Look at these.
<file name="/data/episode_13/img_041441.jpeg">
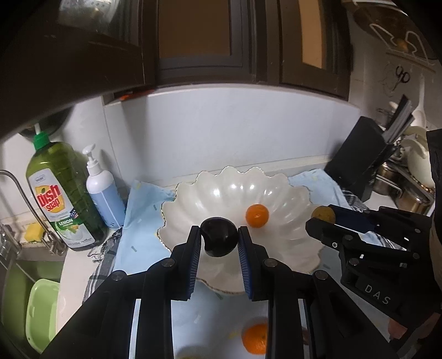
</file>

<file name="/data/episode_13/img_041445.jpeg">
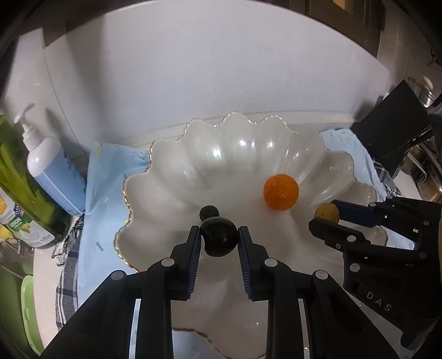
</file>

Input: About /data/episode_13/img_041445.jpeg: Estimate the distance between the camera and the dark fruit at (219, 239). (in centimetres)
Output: 10.9 cm
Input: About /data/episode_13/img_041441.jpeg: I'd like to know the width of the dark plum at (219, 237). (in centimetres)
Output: 2.4 cm
